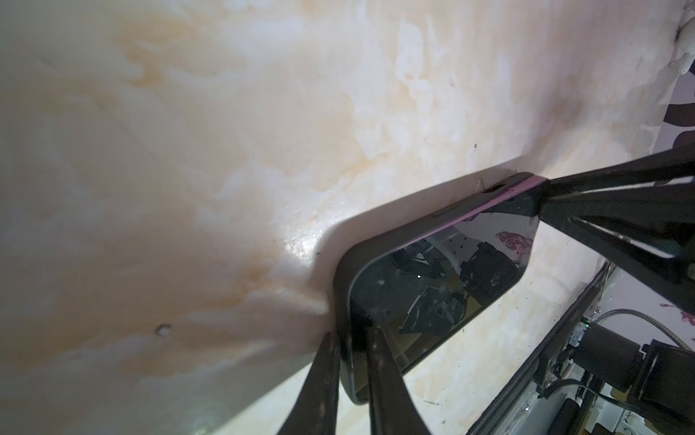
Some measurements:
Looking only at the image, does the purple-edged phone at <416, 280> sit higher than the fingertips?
Yes
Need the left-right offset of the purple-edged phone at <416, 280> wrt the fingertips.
Right: 28mm
